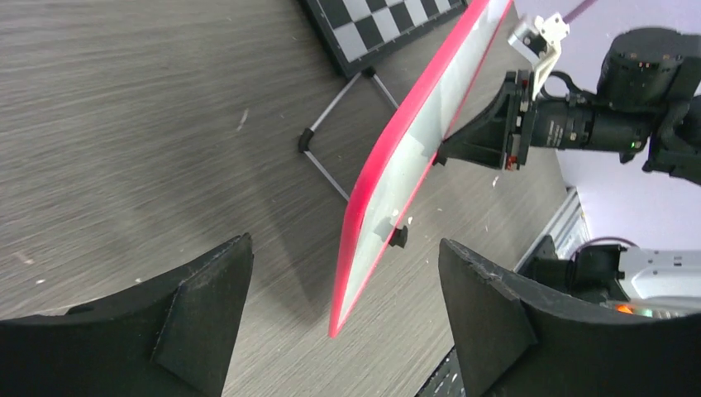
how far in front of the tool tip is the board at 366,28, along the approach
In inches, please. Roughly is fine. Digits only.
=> 13
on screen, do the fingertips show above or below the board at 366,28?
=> below
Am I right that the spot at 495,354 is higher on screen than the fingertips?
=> no
